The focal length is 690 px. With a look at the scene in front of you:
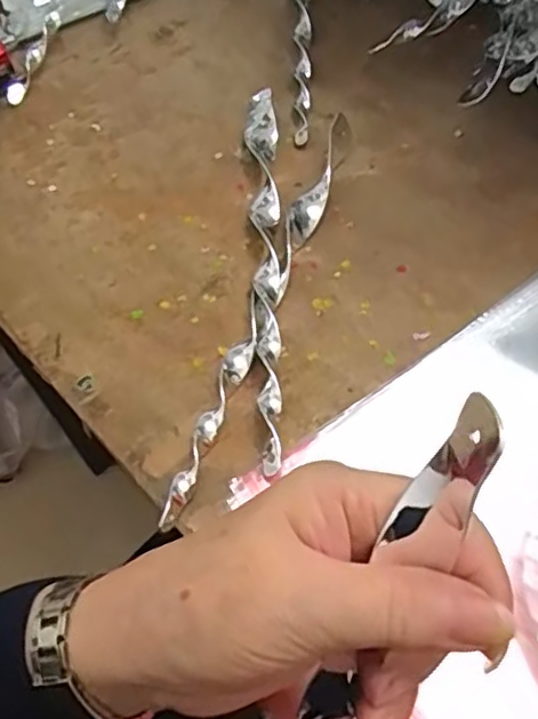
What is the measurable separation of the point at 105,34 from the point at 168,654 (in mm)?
512

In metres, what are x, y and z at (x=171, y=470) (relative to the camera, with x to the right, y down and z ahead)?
(-0.049, 0.055, 0.355)

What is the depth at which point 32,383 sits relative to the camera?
105.8 centimetres

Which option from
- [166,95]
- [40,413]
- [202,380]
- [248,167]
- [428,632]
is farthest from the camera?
[40,413]

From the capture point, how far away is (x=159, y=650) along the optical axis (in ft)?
0.69

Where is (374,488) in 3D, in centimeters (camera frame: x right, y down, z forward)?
(3.2, 3.9, 21.7)

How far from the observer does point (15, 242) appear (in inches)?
17.54

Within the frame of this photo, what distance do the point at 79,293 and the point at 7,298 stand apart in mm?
45

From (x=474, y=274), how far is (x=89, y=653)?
0.957 ft

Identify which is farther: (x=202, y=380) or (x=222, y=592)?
(x=202, y=380)

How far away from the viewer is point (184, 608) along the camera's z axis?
0.21 metres

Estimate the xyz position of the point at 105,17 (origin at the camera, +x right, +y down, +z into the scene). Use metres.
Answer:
(-0.138, -0.288, 0.565)

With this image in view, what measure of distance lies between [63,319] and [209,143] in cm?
17.2

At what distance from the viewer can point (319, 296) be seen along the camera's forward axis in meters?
0.41

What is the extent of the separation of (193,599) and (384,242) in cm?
27.9

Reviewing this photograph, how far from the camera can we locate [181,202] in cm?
45.7

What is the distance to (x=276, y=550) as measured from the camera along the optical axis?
0.21 metres

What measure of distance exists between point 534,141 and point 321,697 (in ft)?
1.22

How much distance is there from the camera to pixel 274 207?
44.1 centimetres

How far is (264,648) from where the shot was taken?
0.652 ft

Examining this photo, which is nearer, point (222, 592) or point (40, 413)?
point (222, 592)

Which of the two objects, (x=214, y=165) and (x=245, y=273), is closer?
(x=245, y=273)

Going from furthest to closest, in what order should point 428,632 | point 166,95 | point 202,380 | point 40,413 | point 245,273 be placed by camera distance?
point 40,413
point 166,95
point 245,273
point 202,380
point 428,632
